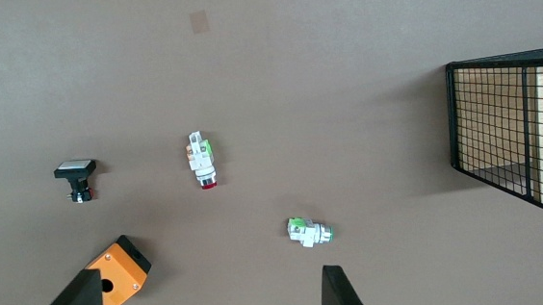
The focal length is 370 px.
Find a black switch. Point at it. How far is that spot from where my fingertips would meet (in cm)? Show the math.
Where the fingertips would meet: pixel (214, 276), depth ≈ 16.4 cm
Black switch: pixel (76, 179), depth ≈ 54.1 cm
Forward = object depth - fingertip depth = 54.1 - 16.4 = 37.7 cm
Right of the fingertips ≈ -22.4 cm
Down from the fingertips ≈ 0.2 cm
Total distance = sqrt(forward^2 + right^2 + down^2) = sqrt(37.7^2 + (-22.4)^2 + 0.2^2) = 43.9 cm
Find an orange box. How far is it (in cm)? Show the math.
Position in the image: (117, 275)
Edges: (98, 256), (132, 295)
Span in pixels = sqrt((132 - 98)^2 + (295 - 256)^2) = 52 px
Actual span ≈ 7.3 cm
Distance = focal length * actual span / span in pixels = 370 * 7.3 / 52 = 51.9 cm
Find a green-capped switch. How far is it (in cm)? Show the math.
Position in the image: (309, 232)
Edges: (287, 228), (332, 239)
Span in pixels = sqrt((332 - 287)^2 + (239 - 228)^2) = 46 px
Actual span ≈ 7.0 cm
Distance = focal length * actual span / span in pixels = 370 * 7.0 / 46 = 56.3 cm
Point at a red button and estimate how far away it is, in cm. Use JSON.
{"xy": [201, 162], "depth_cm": 52.9}
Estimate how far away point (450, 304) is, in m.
0.593
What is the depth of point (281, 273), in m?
0.589
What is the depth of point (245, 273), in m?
0.590
